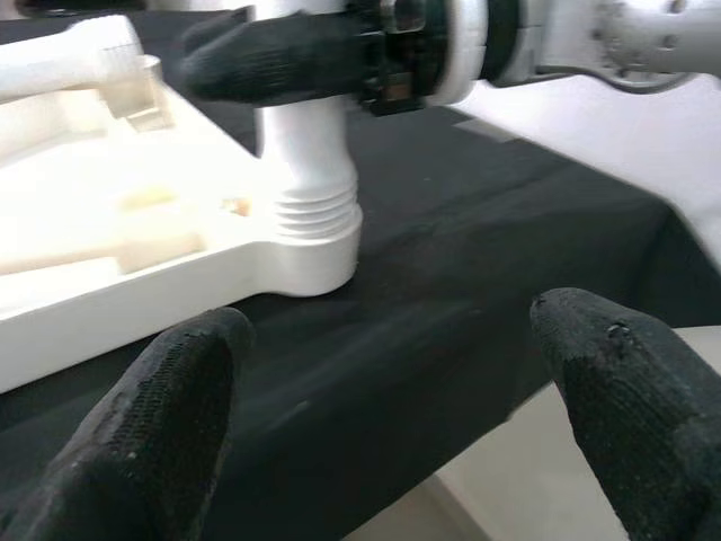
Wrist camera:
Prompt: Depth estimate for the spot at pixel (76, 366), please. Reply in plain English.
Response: Relative to the camera, the spot at pixel (76, 366) sits at a depth of 20.8 cm.

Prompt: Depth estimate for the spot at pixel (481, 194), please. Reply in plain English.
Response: Relative to the camera, the spot at pixel (481, 194) sits at a depth of 37.3 cm.

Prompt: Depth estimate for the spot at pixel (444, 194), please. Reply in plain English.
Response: Relative to the camera, the spot at pixel (444, 194) sits at a depth of 36.9 cm.

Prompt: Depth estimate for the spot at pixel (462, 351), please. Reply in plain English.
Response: Relative to the camera, the spot at pixel (462, 351) sits at a depth of 25.4 cm.

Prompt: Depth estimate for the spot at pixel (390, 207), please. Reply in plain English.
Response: Relative to the camera, the spot at pixel (390, 207) sits at a depth of 34.5 cm.

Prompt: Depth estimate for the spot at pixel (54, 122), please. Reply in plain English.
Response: Relative to the camera, the spot at pixel (54, 122) sits at a depth of 37.3 cm.

